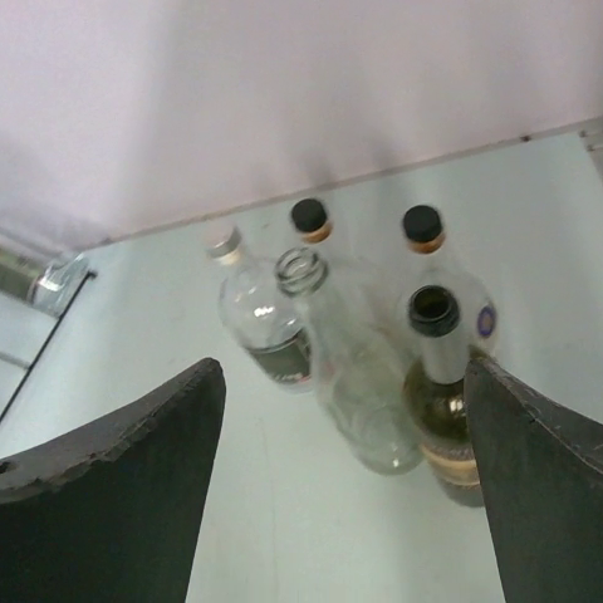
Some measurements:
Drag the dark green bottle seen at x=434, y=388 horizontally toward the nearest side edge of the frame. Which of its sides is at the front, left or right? Right.
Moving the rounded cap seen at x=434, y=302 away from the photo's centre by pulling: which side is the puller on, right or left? Right.
